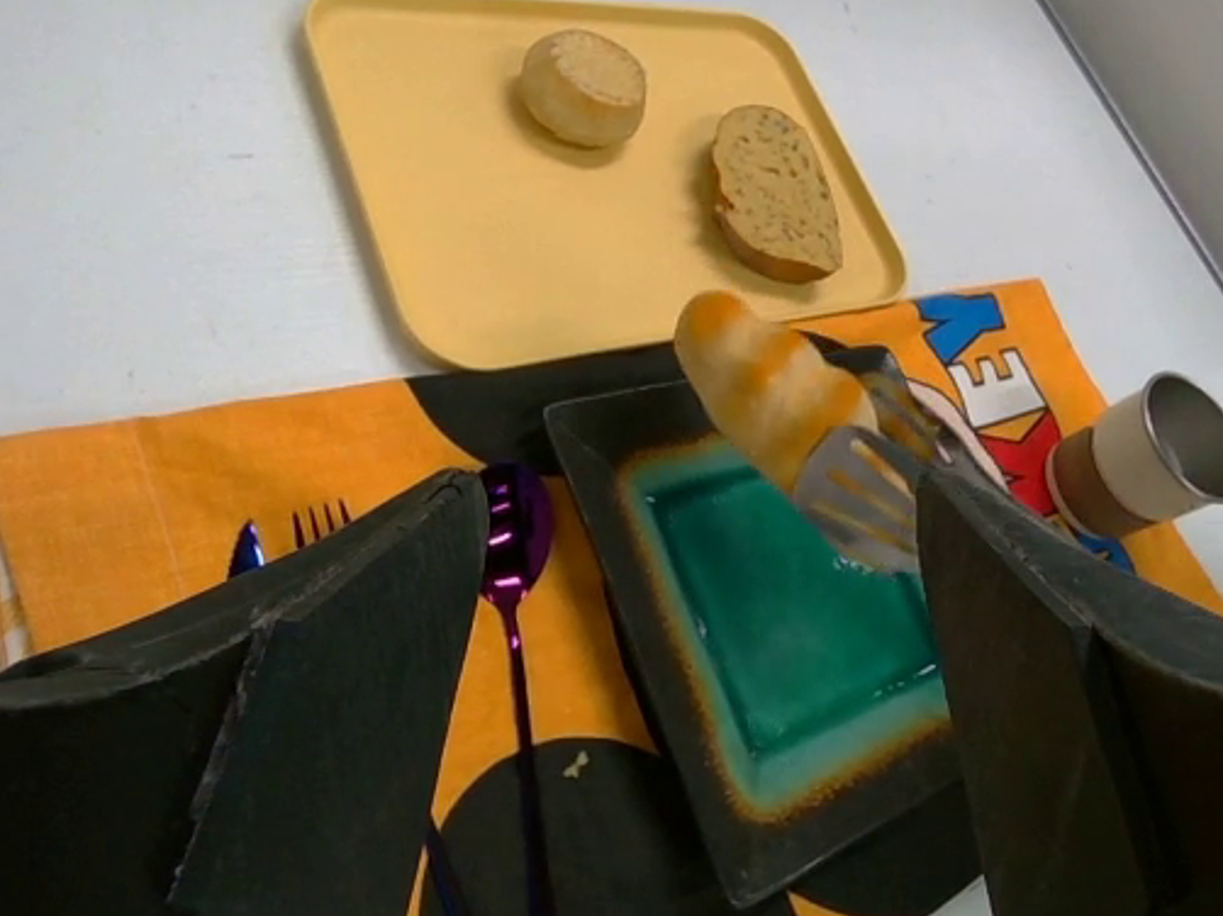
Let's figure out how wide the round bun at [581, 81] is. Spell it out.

sixty-three millimetres

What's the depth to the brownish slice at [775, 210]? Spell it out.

five hundred twenty millimetres

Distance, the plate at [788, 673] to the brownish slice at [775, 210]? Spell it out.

two hundred forty-five millimetres

